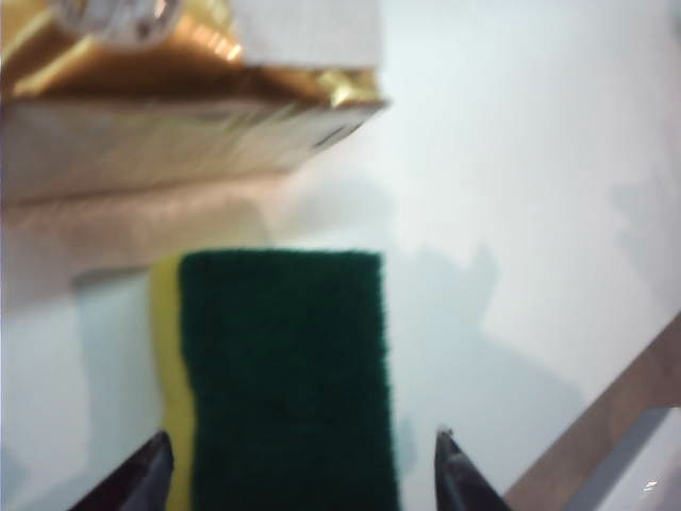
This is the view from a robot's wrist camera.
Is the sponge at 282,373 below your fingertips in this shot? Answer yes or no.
No.
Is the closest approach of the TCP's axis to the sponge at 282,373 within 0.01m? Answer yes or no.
No
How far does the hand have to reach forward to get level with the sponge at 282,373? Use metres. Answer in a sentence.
To be level with the sponge at 282,373, the gripper must still advance 0.040m.
